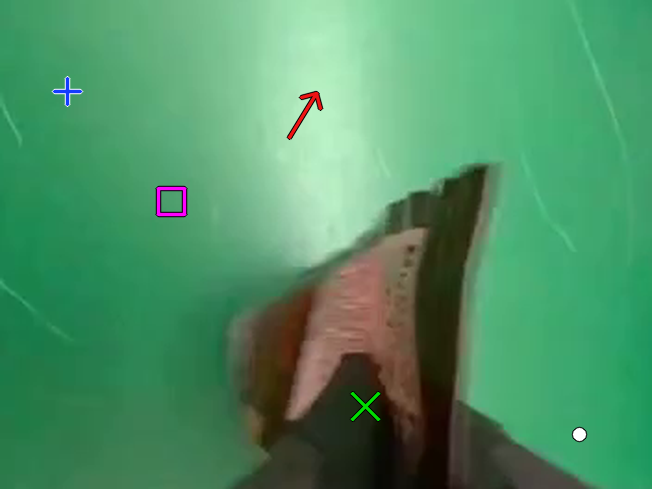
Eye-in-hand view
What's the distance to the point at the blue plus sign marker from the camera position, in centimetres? 16.4 centimetres
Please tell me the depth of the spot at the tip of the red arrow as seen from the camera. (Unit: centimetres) 18.0 centimetres
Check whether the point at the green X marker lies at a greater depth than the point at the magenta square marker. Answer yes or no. no
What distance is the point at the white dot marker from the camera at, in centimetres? 19.4 centimetres
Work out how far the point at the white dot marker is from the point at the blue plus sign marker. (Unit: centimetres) 18.7 centimetres
